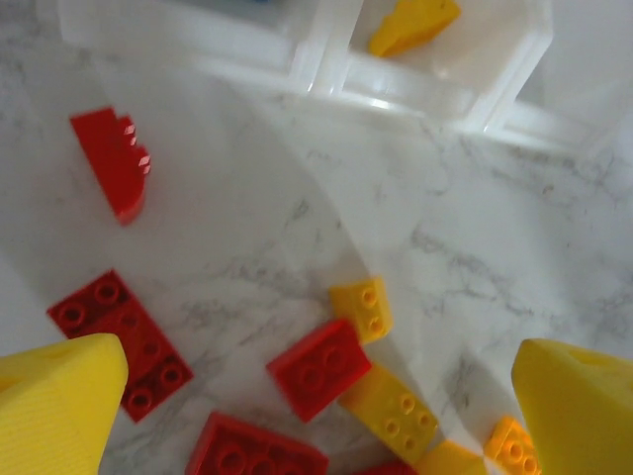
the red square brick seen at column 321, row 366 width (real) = 50 millimetres.
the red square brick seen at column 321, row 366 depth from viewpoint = 206 millimetres.
